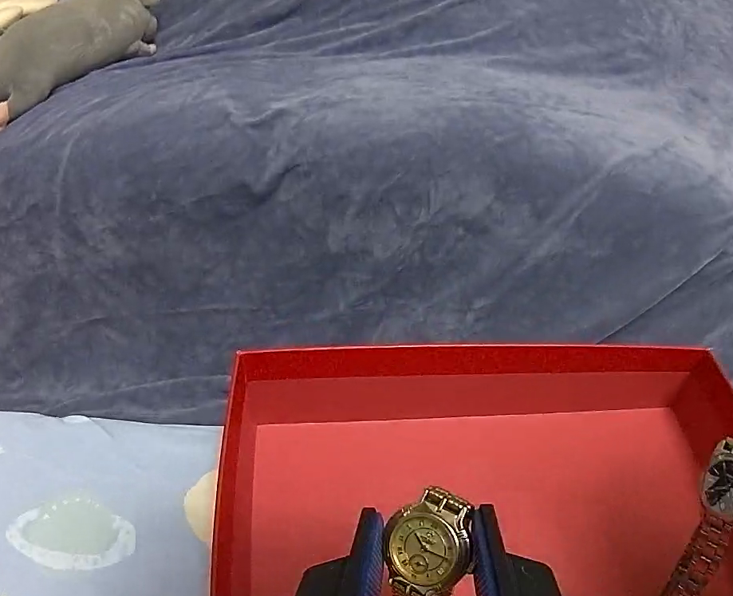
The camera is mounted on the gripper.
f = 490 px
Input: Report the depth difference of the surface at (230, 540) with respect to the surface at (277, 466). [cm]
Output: Around -5.7 cm.
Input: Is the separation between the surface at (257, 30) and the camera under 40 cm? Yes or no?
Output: No.
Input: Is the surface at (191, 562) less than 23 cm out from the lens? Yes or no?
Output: Yes.
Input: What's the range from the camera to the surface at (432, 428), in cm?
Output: Around 23.1 cm.
